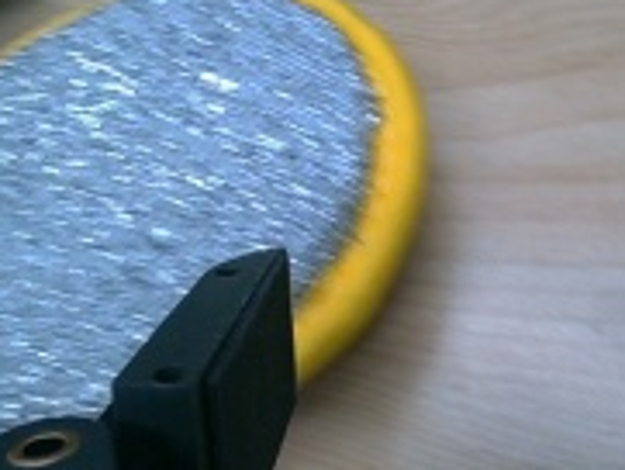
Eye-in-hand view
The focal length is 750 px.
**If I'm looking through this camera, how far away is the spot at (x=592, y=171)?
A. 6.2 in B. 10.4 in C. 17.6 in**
A. 6.2 in

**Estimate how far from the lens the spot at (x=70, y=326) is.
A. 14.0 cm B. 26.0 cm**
A. 14.0 cm

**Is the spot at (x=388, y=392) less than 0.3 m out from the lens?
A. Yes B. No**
A. Yes

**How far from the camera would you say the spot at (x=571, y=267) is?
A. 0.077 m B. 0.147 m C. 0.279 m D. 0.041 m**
B. 0.147 m

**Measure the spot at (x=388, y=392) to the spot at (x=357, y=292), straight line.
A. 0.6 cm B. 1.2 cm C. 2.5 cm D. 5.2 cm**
C. 2.5 cm

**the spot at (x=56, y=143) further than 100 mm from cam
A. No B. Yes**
B. Yes

